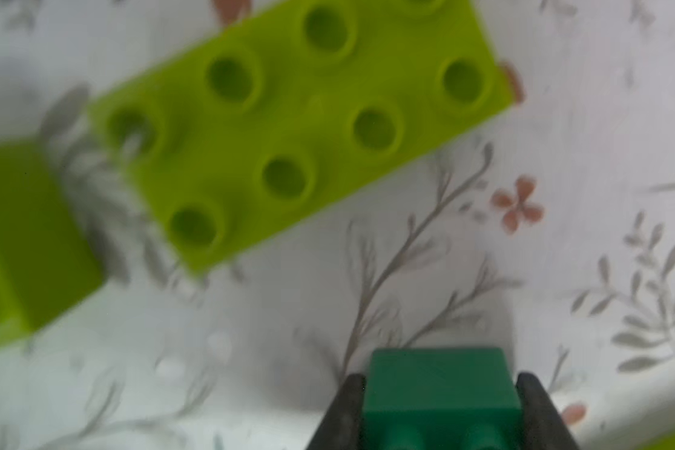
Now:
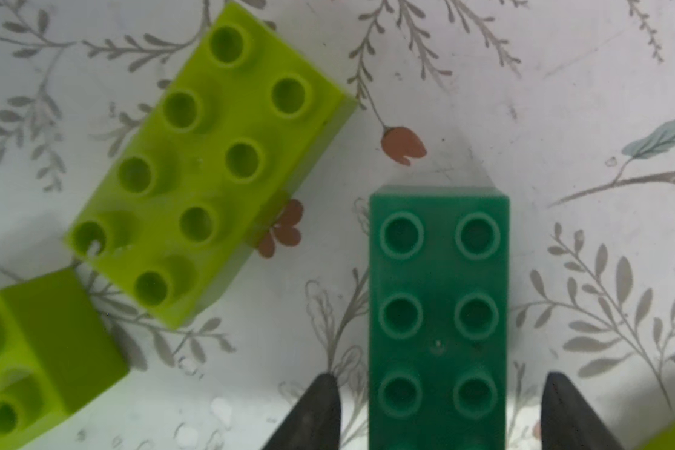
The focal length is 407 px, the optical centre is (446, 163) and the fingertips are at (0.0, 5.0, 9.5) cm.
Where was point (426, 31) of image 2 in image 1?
out of view
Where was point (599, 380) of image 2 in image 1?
[635, 376]
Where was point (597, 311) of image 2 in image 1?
[653, 310]
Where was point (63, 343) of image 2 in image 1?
[26, 241]
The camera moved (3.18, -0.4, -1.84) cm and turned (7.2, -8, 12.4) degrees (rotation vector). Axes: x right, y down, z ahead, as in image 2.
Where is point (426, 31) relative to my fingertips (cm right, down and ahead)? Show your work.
Same point in image 1: out of view, so can't triangulate
Depth by eye ≈ 10.2 cm
Right of the camera ≈ -0.5 cm
Down from the camera ≈ -3.1 cm
Offset = (right, down, depth) − fingertips = (-0.5, -3.1, 10.2) − (0.0, 5.0, 9.5) = (-0.5, -8.1, 0.7) cm
Between the fingers? no
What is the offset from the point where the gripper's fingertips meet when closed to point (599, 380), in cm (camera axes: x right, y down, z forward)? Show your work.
Same point in image 1: (635, 376)
Lens distortion: small
Without the rotation = (635, 376) rotated by (-7.2, 8, -12.4) degrees = (784, 408)
Shift in x = 784 − 599 = 185 px
Pixels from centre = 784 − 446 = 338 px
Depth = (focal length × move right − pixels from centre × move ahead) / shift = (407 × 3.18 − 338 × (-1.84)) / 185 = (1294.26 − (-621.92)) / 185 = 1916.18 / 185 = 10.4 cm
Right of the camera ≈ 3.9 cm
Down from the camera ≈ 5.1 cm
Offset = (right, down, depth) − fingertips = (3.9, 5.1, 10.4) − (0.0, 5.0, 9.5) = (3.9, 0.1, 0.9) cm
Between the fingers? maybe
